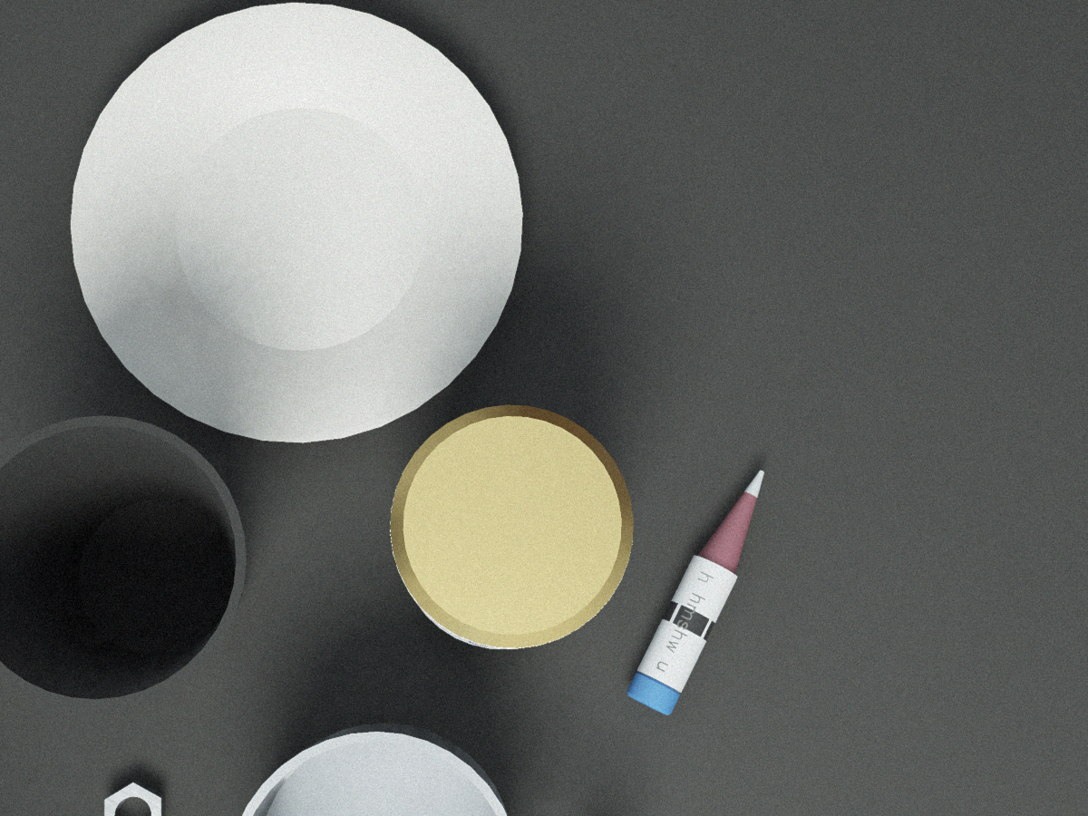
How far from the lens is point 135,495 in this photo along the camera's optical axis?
2.154ft

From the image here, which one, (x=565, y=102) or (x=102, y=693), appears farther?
(x=565, y=102)

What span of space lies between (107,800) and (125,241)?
196 mm

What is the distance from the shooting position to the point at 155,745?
0.660 metres

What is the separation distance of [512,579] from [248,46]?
0.237 metres

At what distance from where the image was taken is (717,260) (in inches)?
27.28

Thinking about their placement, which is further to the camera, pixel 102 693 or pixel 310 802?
pixel 310 802

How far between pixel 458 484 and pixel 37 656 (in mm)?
142

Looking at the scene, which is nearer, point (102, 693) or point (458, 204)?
point (102, 693)

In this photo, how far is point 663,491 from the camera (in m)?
0.681

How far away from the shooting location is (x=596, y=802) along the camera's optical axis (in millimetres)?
665

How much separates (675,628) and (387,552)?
106 millimetres

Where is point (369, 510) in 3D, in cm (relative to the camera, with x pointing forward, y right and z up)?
(67.5, -6.3, -3.7)

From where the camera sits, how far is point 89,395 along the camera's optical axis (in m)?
0.675

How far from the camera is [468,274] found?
67.5cm

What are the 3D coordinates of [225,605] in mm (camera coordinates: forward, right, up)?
(664, -113, -70)

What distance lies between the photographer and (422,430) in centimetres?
67.9
